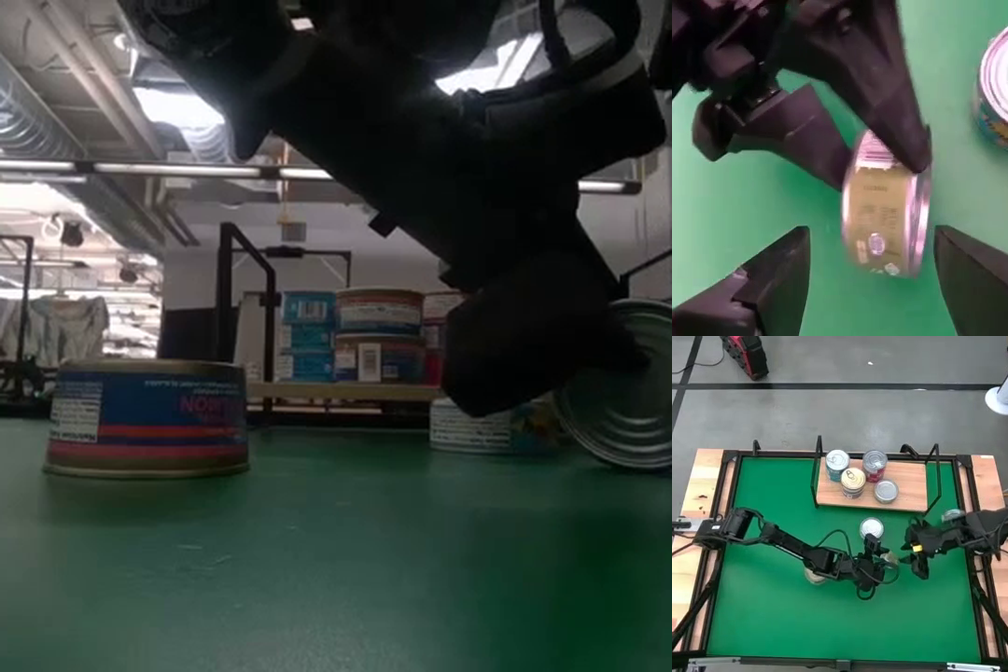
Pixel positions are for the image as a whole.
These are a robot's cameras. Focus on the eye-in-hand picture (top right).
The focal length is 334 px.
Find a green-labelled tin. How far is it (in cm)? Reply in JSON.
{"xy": [886, 210], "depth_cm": 14.8}
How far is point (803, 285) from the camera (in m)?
0.093
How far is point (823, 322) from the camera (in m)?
0.225
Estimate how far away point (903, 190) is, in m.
0.146
